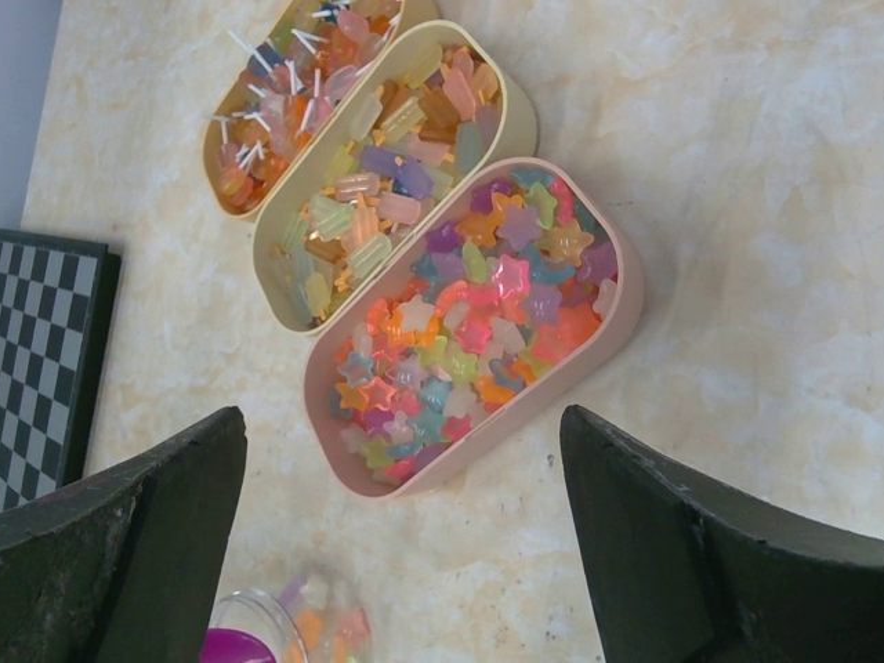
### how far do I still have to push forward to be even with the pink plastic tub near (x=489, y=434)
66 mm

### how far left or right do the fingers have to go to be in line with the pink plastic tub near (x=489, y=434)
right 37 mm

